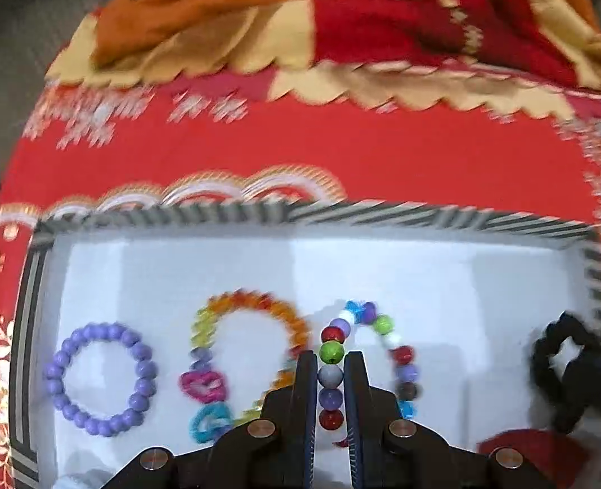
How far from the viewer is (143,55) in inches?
9.82

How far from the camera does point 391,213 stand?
15.9 cm

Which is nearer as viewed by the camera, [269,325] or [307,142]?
[269,325]

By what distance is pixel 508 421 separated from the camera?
0.145 meters

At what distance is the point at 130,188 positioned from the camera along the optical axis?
0.208 m

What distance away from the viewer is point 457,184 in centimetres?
20.5

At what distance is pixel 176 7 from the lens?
0.243m

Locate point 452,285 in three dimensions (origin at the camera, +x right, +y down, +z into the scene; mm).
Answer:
(82, 21, 174)

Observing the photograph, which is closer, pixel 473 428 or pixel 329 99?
pixel 473 428

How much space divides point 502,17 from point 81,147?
0.404 m

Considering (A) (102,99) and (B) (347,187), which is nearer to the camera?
(B) (347,187)

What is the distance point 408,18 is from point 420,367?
261mm

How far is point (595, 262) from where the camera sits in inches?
5.91

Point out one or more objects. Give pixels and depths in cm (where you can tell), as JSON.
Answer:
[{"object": "white tray", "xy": [445, 273], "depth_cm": 17.7}, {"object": "multicoloured bead bracelet", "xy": [391, 343]}, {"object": "red table", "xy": [389, 160], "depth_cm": 21.2}]

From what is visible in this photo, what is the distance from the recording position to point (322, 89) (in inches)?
9.14

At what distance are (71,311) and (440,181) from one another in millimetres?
242

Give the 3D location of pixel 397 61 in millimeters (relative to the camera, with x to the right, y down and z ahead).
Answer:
(73, -147, 240)

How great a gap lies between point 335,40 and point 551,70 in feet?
0.729
